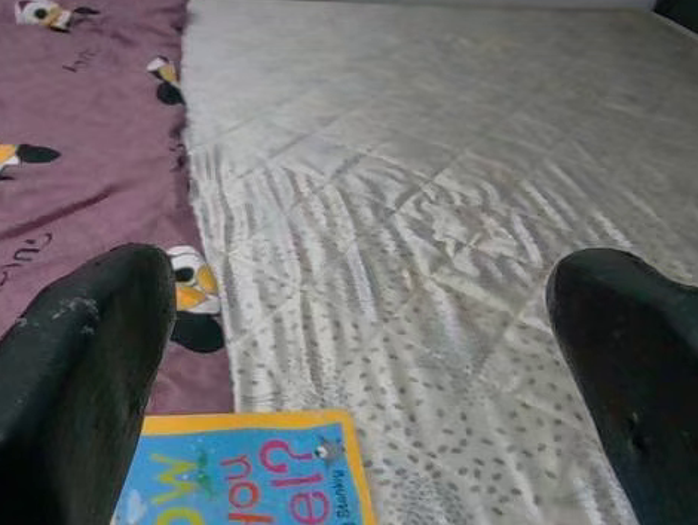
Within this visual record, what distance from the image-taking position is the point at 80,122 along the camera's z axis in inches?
30.58

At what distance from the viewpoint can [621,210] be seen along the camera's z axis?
31.09 inches

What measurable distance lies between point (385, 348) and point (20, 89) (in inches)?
25.54

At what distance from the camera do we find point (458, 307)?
611 mm

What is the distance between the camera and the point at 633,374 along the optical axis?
0.080 metres

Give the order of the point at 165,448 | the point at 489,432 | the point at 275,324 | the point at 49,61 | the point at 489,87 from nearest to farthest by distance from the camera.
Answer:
the point at 165,448, the point at 489,432, the point at 275,324, the point at 49,61, the point at 489,87

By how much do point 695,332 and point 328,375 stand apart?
46.9 cm

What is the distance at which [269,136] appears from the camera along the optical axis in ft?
2.776

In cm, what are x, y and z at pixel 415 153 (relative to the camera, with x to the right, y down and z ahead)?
(9.3, -15.3, 85.2)

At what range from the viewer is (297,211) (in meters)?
0.710

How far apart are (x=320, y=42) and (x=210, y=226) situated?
0.641 metres

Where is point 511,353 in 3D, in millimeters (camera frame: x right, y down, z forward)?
(150, 83, 568)

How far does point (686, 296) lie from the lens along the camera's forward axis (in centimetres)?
7.4

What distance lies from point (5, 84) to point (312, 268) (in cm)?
55.9

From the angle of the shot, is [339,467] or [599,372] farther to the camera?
[339,467]

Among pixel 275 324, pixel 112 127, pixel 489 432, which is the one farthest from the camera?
pixel 112 127

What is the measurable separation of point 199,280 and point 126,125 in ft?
1.038

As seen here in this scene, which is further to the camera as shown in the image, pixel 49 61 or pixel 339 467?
pixel 49 61

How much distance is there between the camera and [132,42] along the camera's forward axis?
979mm

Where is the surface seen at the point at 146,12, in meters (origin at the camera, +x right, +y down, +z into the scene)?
(-0.368, -0.453, 1.067)

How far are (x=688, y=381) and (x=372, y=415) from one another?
0.444 m

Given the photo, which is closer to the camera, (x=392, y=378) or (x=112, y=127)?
(x=392, y=378)

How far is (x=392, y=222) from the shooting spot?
71.4cm
